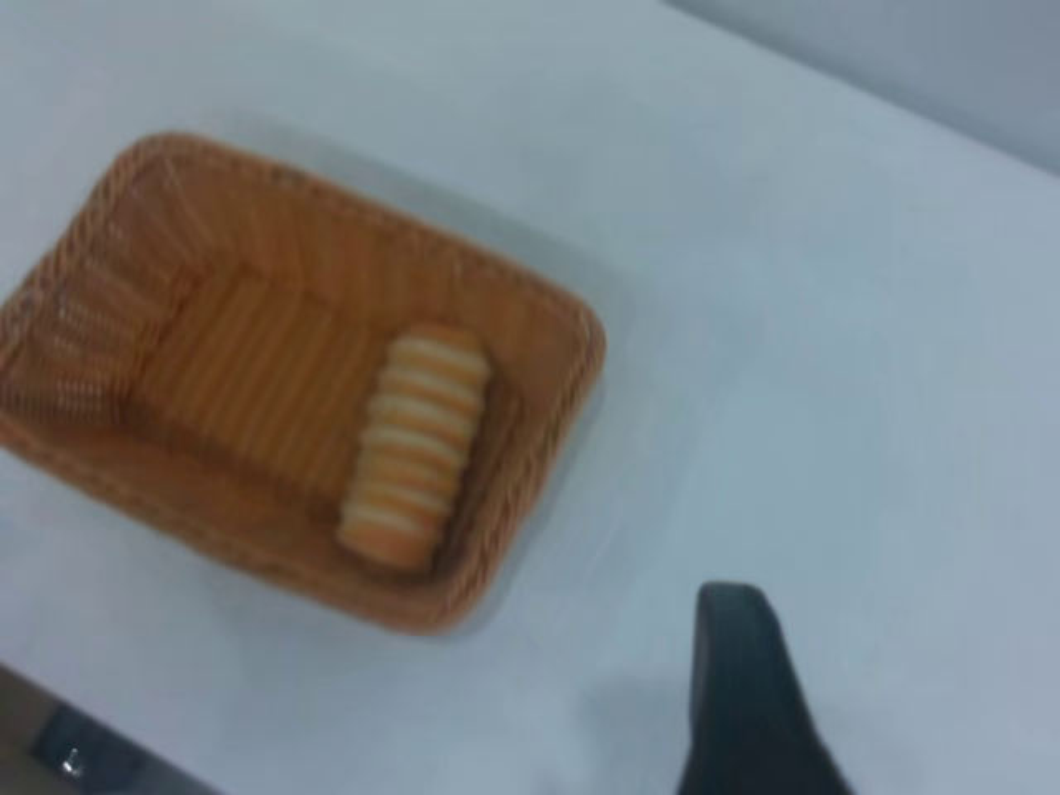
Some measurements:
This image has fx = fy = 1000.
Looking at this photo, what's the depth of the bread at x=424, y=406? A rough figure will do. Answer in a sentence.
It's about 55 centimetres away.
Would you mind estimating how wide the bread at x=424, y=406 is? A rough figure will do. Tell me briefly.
6 centimetres
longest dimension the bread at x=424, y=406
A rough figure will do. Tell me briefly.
14 centimetres.
